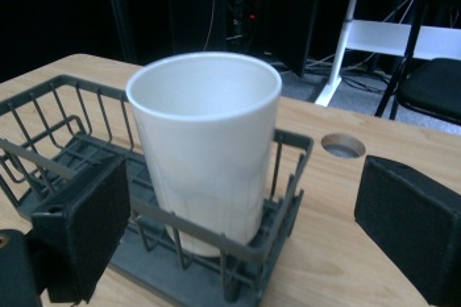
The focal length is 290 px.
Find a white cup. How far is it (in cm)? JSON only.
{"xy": [203, 95], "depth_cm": 17.5}
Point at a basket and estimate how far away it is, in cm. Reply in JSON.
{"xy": [67, 117], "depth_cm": 28.2}
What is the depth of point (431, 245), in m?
0.066
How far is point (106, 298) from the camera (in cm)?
20.6
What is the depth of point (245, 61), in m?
0.159
